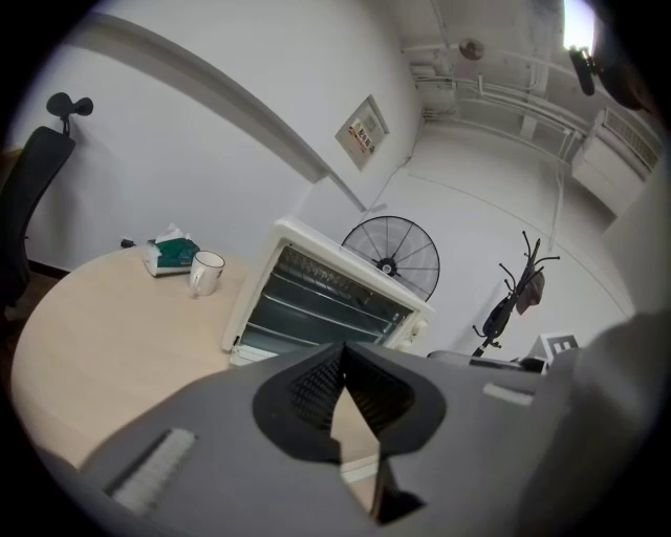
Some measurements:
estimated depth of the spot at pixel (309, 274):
26.0 cm.
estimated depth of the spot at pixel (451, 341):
108.3 cm.
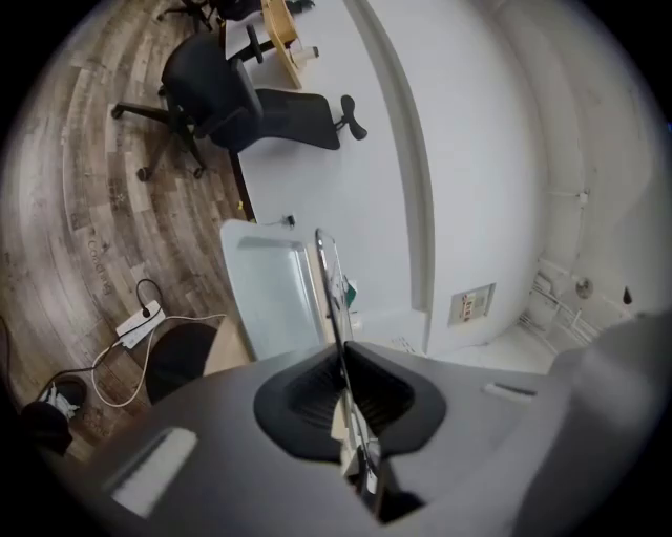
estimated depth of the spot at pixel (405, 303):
144.0 cm.
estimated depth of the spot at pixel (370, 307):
146.1 cm.
